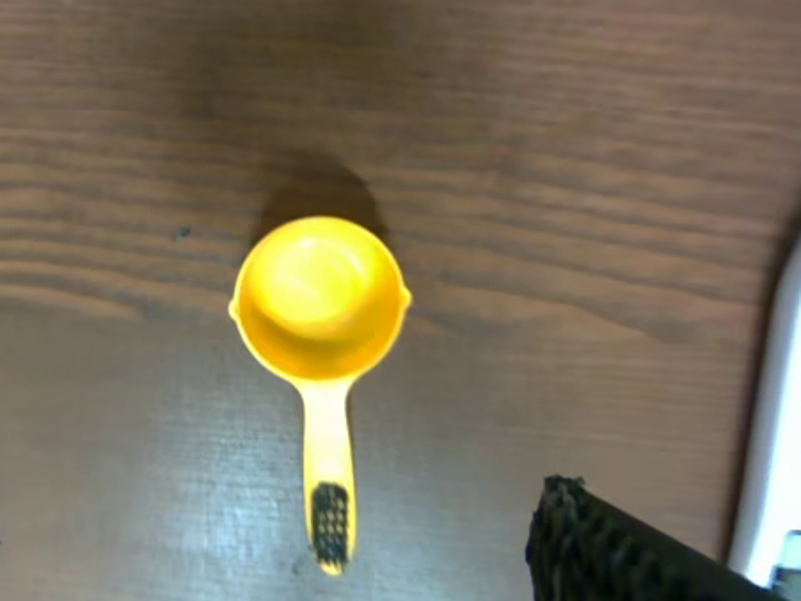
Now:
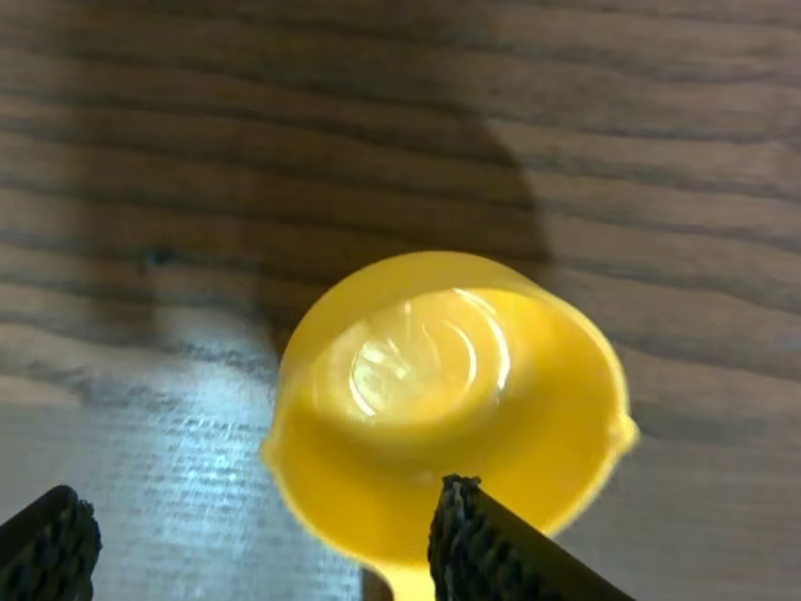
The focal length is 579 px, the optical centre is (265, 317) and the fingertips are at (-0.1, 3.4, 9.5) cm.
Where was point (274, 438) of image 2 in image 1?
[238, 304]
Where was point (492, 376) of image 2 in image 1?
[356, 293]
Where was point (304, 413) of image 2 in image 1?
[255, 309]
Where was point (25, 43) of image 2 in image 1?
[125, 132]
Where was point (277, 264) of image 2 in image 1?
[246, 235]
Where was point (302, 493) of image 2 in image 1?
[255, 340]
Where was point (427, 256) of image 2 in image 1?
[313, 220]
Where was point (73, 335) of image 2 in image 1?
[140, 277]
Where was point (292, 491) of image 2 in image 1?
[247, 334]
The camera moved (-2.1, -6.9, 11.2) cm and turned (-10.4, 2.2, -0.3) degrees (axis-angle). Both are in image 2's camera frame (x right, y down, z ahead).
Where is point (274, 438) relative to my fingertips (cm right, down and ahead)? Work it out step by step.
Match in image 1: (238, 304)
Lens distortion: small
With the camera's turn undone = (238, 304) rotated by (10.4, -2.2, 0.3) degrees = (215, 197)
Shift in y = 197 - 438 = -241 px
Pixels from centre = 197 - 317 = -120 px
Depth = (focal length * move down - pixels from centre * move ahead) / shift = (579 * (-6.9) - (-120) * 11.2) / (-241) = (-3995.1 - (-1344)) / (-241) = -2651.1 / (-241) = 11.0 cm
Right of the camera = (x - centre x) * depth / focal length = (274 - 265) * 11.0 / 579 = 0.2 cm
Down from the camera = (y - centre y) * depth / focal length = (438 - 317) * 11.0 / 579 = 2.3 cm
From the fingertips = (right, down, depth) - fingertips = (0.2, 2.3, 11.0) - (-0.1, 3.4, 9.5) = (0.3, -1.1, 1.5) cm
Between the fingers? no
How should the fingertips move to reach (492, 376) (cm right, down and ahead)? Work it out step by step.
Match in image 1: (356, 293)
Lens distortion: small
With the camera's turn undone = (356, 293) rotated by (10.4, -2.2, 0.3) degrees = (336, 187)
Shift in y = 187 - 376 = -189 px
Pixels from centre = 187 - 317 = -130 px
Depth = (focal length * move down - pixels from centre * move ahead) / shift = (579 * (-6.9) - (-130) * 11.2) / (-189) = (-3995.1 - (-1456)) / (-189) = -2539.1 / (-189) = 13.4 cm
Right of the camera = (x - centre x) * depth / focal length = (492 - 265) * 13.4 / 579 = 5.3 cm
Down from the camera = (y - centre y) * depth / focal length = (376 - 317) * 13.4 / 579 = 1.4 cm
From the fingertips = (right, down, depth) - fingertips = (5.3, 1.4, 13.4) - (-0.1, 3.4, 9.5) = (5.4, -2.0, 3.9) cm
Between the fingers? no
